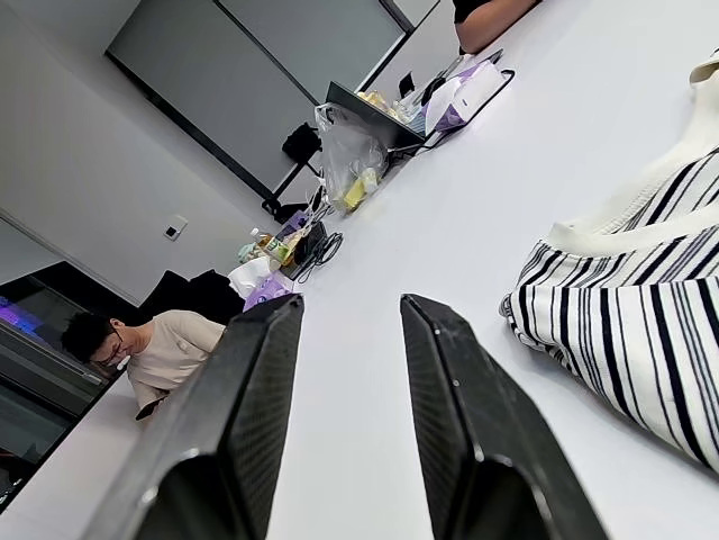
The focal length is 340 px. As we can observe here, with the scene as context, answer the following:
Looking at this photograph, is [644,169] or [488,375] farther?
[644,169]

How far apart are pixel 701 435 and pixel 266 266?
0.875 meters

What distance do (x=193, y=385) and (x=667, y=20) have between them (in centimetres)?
52.2

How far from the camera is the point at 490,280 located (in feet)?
0.937

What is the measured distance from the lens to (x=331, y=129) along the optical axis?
84.6 centimetres

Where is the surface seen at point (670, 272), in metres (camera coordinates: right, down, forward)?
(0.146, -0.007, 0.160)

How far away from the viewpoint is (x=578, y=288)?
18.3 cm

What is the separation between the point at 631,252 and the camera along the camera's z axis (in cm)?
18.6

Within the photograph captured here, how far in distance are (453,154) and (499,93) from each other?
0.148 metres

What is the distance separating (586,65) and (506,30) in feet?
2.327

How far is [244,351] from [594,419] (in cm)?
16.8

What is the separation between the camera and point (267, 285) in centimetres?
81.8

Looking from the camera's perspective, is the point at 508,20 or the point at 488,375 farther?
the point at 508,20

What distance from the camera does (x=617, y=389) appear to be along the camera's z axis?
5.78 inches

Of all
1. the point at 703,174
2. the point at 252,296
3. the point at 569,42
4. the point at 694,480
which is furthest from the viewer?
the point at 252,296

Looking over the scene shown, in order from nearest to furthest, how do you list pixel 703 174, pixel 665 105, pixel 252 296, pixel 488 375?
pixel 488 375, pixel 703 174, pixel 665 105, pixel 252 296

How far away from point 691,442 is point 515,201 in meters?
0.260

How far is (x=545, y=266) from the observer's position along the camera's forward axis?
0.227m

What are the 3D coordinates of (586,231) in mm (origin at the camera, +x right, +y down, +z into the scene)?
(154, -39, 232)

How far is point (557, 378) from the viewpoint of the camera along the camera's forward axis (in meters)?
0.185

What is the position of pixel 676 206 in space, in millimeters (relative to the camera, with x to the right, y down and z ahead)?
(174, -45, 187)

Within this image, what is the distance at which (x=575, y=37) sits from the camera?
50.3cm

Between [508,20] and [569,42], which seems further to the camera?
[508,20]
